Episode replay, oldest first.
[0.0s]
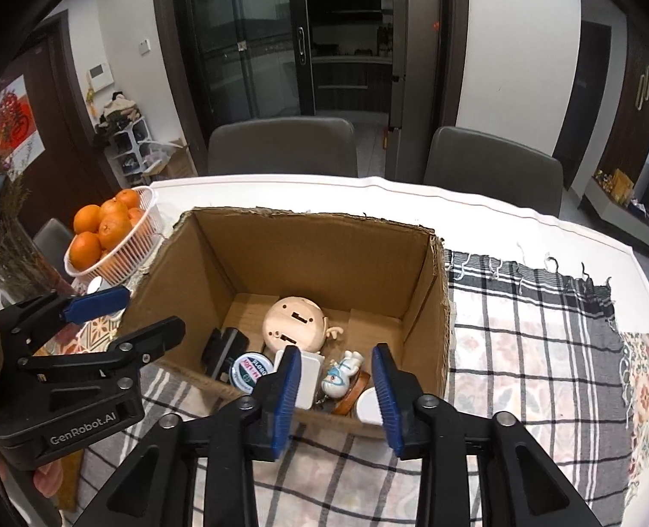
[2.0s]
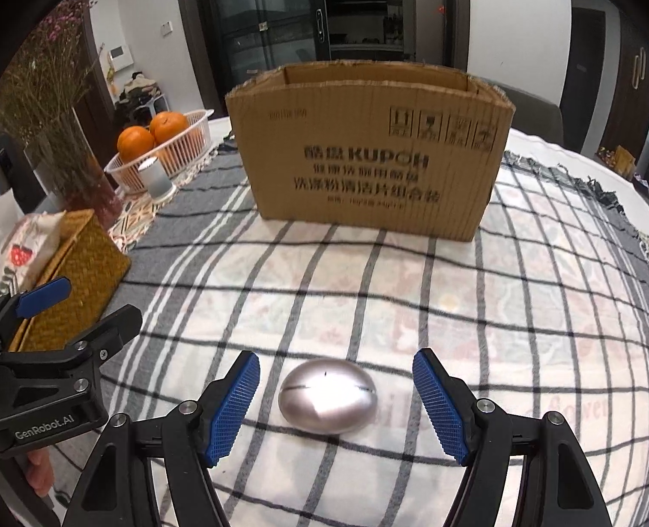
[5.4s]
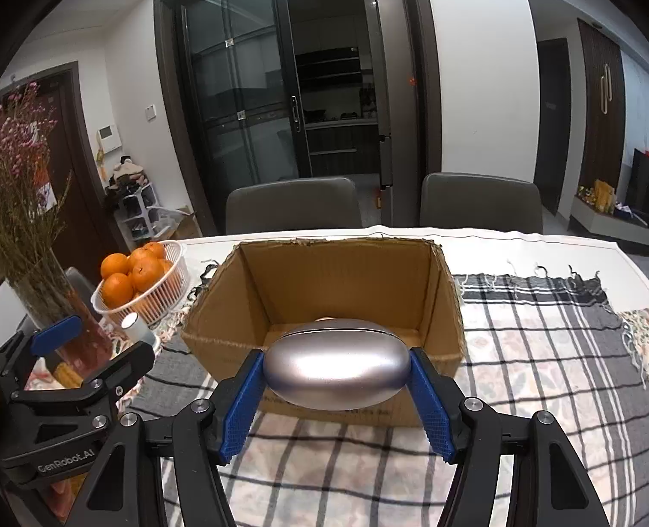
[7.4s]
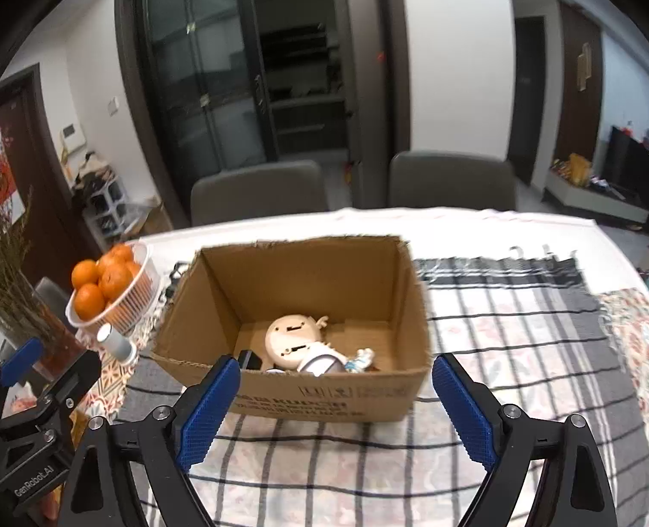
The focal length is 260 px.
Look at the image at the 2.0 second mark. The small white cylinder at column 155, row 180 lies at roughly 0.347 meters from the camera.
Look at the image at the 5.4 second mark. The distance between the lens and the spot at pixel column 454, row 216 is 0.603 meters.
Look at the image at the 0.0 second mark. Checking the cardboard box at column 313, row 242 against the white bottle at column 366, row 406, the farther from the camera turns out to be the cardboard box.
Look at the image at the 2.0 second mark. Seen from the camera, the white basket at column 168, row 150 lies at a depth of 0.385 meters.
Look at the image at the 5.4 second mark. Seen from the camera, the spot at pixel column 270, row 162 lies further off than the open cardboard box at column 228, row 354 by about 1.312 meters.
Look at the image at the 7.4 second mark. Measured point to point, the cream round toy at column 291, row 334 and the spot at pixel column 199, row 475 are 0.220 meters apart.
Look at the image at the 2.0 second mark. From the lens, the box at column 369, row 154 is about 0.198 meters away.
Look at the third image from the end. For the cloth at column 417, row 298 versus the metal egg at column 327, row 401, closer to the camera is the metal egg.
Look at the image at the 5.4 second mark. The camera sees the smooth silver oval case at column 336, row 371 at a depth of 0.093 meters.
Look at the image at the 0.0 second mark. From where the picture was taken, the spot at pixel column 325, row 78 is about 2.544 meters away.
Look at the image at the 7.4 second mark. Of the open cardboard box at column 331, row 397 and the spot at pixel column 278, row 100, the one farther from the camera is the spot at pixel column 278, row 100.
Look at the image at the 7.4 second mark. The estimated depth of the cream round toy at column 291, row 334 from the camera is 0.311 meters.
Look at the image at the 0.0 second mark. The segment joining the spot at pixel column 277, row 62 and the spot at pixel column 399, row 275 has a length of 1.401 meters.
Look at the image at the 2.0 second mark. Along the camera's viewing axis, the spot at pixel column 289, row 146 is 0.210 meters out.
